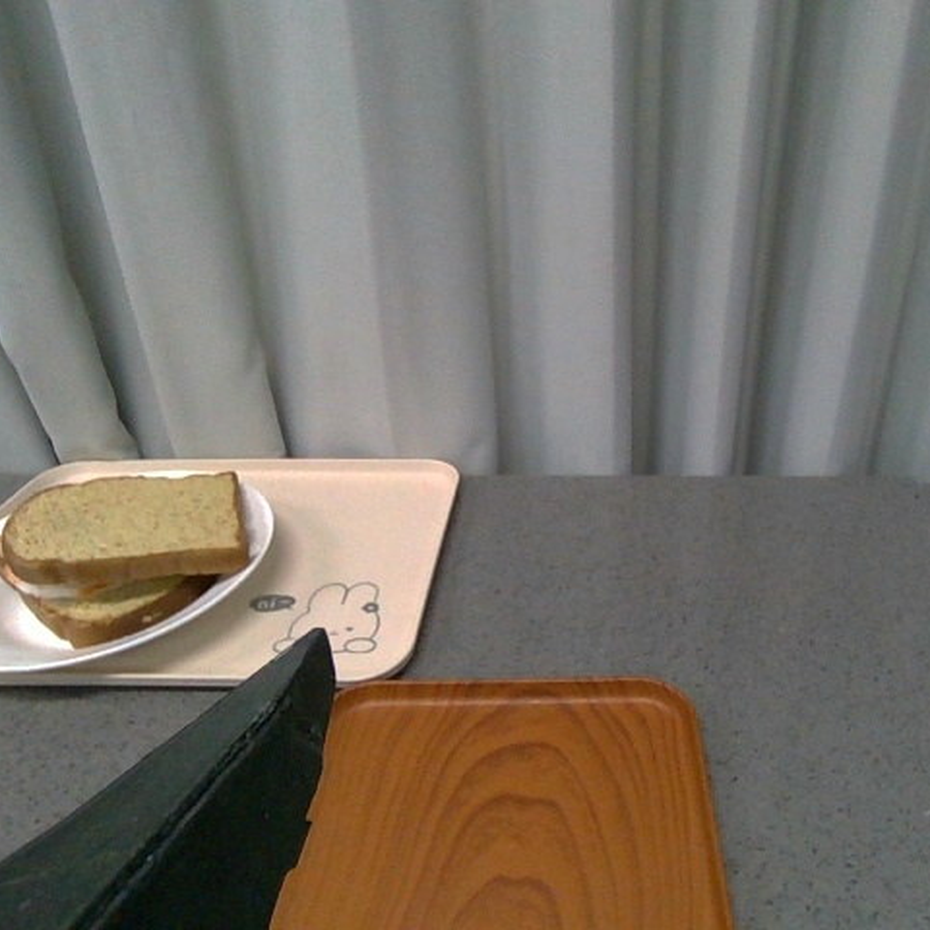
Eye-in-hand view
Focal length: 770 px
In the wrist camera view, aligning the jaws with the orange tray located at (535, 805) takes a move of 2.8 cm left and 28.2 cm down.
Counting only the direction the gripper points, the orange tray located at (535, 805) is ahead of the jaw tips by 18.6 cm.
